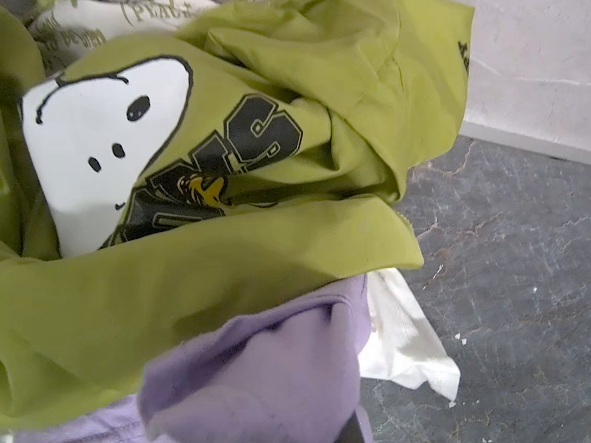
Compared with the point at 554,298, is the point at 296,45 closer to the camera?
yes
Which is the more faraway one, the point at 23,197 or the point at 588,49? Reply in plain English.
Of the point at 23,197 and the point at 588,49, the more remote from the camera is the point at 588,49.
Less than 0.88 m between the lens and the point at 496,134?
yes
